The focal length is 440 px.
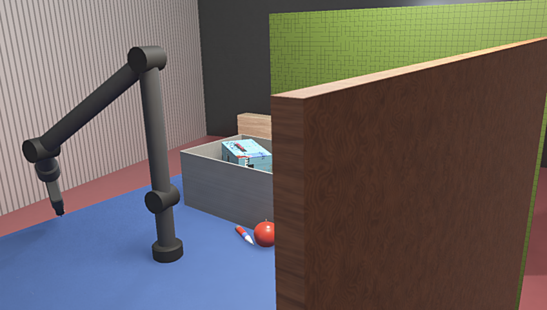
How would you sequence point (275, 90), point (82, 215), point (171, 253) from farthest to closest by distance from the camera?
point (275, 90) → point (82, 215) → point (171, 253)

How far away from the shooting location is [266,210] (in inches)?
43.27

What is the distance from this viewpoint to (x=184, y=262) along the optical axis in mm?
995

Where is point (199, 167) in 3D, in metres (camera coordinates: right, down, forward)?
(-0.210, 0.036, 1.235)

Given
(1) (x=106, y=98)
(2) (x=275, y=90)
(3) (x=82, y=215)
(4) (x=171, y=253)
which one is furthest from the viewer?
(2) (x=275, y=90)

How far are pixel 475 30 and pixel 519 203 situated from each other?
707mm

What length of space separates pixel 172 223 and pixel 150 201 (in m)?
0.07

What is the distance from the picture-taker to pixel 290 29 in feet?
6.09

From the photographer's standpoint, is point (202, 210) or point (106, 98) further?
point (202, 210)

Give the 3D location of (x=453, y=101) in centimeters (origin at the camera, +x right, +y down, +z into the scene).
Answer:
(17.2, -5.2, 41.7)

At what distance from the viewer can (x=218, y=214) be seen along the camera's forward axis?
122.7 centimetres

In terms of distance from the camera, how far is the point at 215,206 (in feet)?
4.04

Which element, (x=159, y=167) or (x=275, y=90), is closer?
(x=159, y=167)

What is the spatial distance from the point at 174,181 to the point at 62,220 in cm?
40.3

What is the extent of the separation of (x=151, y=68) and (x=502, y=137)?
0.65 meters

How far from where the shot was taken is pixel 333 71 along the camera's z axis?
1779 millimetres

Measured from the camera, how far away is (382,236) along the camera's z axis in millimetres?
321

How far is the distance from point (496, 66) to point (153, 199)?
0.71 meters

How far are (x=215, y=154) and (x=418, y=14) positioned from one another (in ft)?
2.82

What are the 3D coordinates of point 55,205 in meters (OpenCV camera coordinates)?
(-0.531, 0.123, 1.061)

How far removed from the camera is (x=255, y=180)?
3.608 feet

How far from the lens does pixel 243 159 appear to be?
47.59 inches

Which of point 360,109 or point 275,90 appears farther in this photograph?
point 275,90
